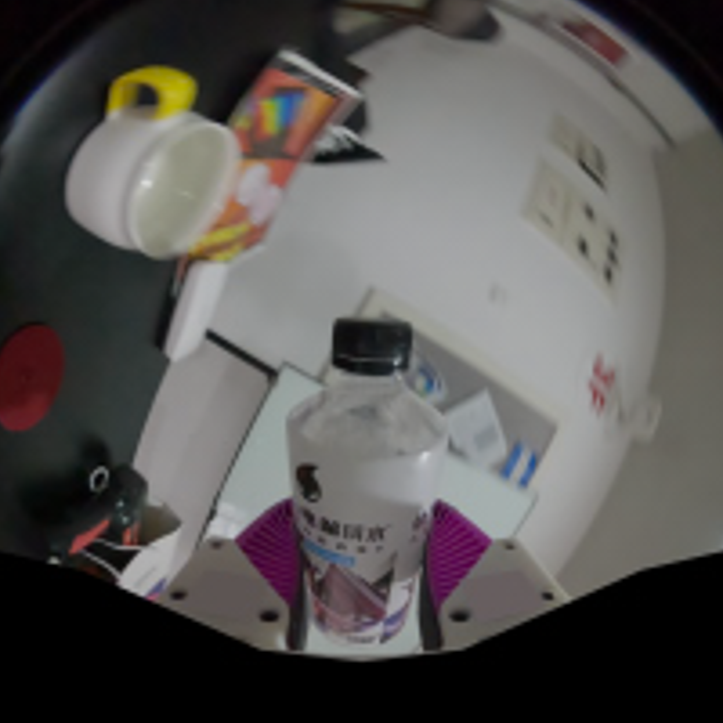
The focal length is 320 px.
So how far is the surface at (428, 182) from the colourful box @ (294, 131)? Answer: ~1076mm
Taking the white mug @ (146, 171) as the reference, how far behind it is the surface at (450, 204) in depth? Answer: ~1103mm
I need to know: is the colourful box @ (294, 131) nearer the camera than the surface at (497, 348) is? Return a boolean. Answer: true
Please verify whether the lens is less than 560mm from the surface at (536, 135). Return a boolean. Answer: false
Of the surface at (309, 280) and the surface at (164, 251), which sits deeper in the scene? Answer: the surface at (309, 280)
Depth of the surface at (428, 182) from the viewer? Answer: ~1193mm
